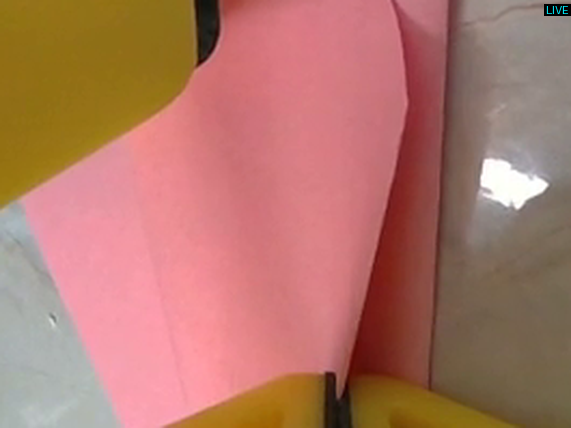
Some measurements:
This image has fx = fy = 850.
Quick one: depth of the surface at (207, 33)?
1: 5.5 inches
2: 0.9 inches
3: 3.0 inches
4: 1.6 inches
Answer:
3: 3.0 inches
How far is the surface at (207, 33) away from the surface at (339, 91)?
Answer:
0.6 inches.
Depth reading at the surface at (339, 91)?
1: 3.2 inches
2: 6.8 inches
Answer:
1: 3.2 inches
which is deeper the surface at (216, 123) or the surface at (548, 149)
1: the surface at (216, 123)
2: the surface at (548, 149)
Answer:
1: the surface at (216, 123)
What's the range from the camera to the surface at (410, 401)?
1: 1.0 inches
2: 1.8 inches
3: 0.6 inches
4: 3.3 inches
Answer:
4: 3.3 inches
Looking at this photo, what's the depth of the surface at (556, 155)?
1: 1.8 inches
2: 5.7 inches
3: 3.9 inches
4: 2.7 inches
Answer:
4: 2.7 inches
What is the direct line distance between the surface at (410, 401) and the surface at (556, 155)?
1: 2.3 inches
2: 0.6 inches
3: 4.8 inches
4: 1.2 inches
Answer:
4: 1.2 inches
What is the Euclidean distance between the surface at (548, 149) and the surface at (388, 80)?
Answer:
0.7 inches.
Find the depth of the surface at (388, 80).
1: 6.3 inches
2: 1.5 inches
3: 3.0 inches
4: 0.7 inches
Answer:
3: 3.0 inches
